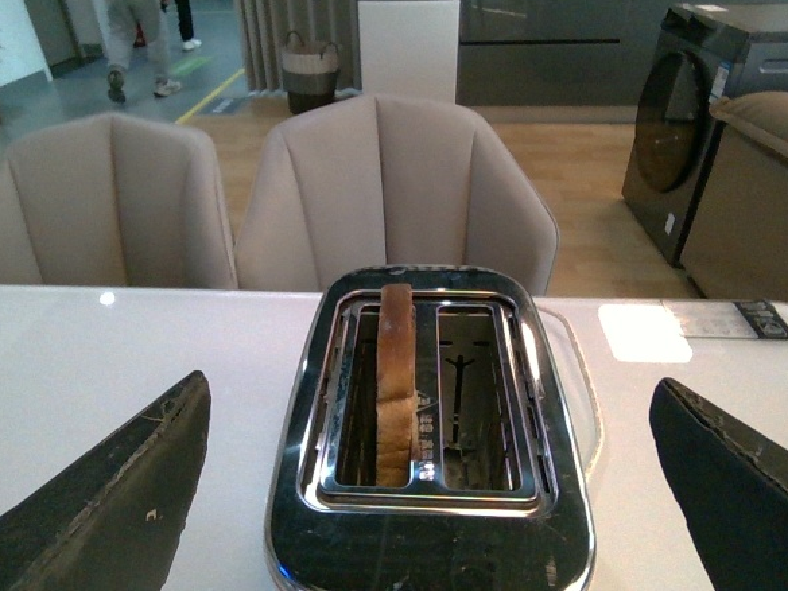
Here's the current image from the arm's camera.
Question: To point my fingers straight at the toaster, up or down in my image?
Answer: Shift down.

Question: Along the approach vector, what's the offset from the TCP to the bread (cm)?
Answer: Still 13.2 cm.

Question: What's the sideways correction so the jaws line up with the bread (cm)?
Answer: I'd say 0.3 cm to the left.

